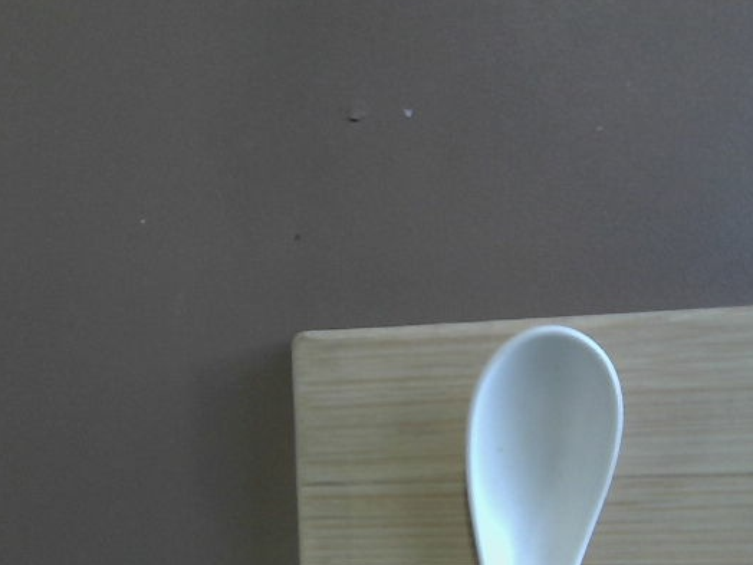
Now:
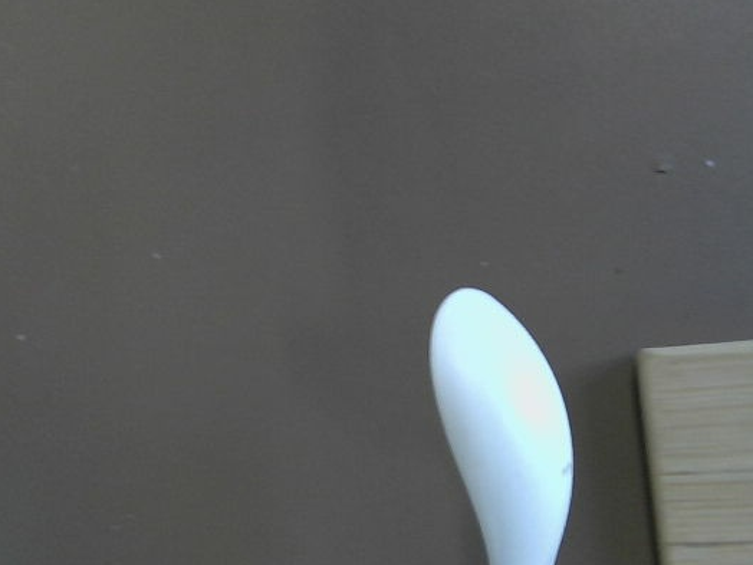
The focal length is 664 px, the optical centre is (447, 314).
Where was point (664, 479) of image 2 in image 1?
[307, 491]
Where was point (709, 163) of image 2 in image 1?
[406, 112]
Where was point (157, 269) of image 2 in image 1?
out of view
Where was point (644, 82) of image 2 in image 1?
[339, 13]
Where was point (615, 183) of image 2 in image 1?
[300, 131]
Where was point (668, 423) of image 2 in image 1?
[316, 422]
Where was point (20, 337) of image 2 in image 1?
out of view
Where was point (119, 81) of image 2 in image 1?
out of view
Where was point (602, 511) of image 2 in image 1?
[258, 526]
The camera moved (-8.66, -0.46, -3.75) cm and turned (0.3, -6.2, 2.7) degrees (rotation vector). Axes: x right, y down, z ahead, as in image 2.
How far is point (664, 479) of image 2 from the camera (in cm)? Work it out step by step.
In image 1: (307, 491)
Lens distortion: small
Corrected for the turn = (307, 491) rotated by (-0.3, 6.2, -2.7) degrees = (389, 496)
Shift in x = 389 - 664 = -275 px
Pixels from centre = 389 - 447 = -58 px
Depth = (focal length * move right - pixels from centre * move ahead) / shift = (664 * (-8.66) - (-58) * (-3.75)) / (-275) = (-5750.24 - 217.5) / (-275) = -5967.74 / (-275) = 21.7 cm
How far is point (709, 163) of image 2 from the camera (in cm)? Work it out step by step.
In image 1: (406, 112)
Lens distortion: small
Corrected for the turn = (406, 112) rotated by (-0.3, 6.2, -2.7) degrees = (469, 117)
Shift in x = 469 - 709 = -240 px
Pixels from centre = 469 - 447 = 22 px
Depth = (focal length * move right - pixels from centre * move ahead) / shift = (664 * (-8.66) - 22 * (-3.75)) / (-240) = (-5750.24 - (-82.5)) / (-240) = -5667.74 / (-240) = 23.6 cm
